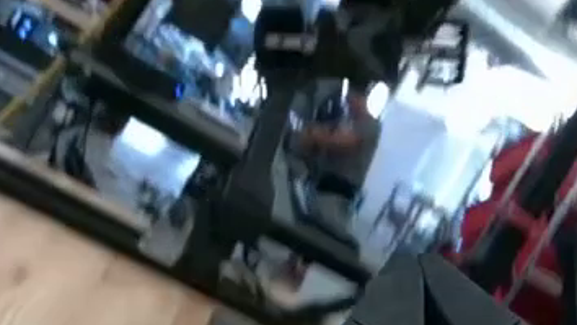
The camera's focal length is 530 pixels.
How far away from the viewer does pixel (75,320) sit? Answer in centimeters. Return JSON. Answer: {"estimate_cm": 49.3}
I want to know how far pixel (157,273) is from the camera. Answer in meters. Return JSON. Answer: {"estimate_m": 0.679}
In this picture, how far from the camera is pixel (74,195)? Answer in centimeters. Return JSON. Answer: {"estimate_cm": 75.0}
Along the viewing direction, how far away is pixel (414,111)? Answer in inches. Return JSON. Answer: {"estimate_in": 126.0}
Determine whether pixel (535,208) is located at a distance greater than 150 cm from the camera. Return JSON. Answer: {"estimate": false}
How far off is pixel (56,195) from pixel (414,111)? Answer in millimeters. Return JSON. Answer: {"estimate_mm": 2726}
